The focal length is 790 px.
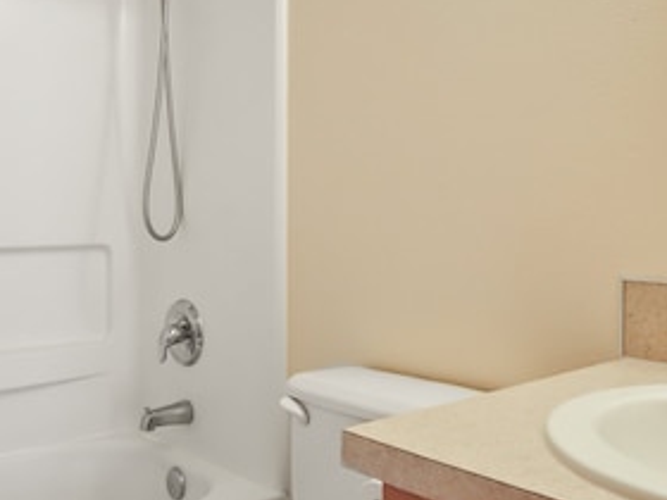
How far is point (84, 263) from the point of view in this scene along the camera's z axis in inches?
92.0

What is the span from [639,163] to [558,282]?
0.79ft

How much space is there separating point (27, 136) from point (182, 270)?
1.85 ft

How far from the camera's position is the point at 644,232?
3.90 ft

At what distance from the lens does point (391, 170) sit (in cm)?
160

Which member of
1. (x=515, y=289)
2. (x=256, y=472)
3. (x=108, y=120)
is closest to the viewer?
(x=515, y=289)

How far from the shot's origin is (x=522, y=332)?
137 centimetres

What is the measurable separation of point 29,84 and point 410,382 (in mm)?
1389

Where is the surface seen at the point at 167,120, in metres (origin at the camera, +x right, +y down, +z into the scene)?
(-0.47, -0.37, 2.25)

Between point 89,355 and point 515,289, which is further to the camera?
point 89,355

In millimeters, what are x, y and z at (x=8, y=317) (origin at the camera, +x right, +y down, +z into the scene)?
(-878, 176, 2209)

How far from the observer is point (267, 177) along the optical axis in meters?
1.91

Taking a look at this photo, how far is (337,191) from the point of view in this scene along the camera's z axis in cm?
175

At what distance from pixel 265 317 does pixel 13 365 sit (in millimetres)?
742

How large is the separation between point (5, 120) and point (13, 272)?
1.36ft

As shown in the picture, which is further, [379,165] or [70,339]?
[70,339]

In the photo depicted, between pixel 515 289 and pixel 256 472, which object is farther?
pixel 256 472

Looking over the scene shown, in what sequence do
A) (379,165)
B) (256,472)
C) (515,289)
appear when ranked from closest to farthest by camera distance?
(515,289), (379,165), (256,472)

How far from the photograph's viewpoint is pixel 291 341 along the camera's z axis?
1918 millimetres

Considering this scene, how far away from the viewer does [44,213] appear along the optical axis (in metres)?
2.24

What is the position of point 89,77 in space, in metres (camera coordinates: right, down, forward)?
(-0.71, -0.51, 2.29)

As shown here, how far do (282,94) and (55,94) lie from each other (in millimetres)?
761

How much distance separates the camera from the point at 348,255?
173 cm
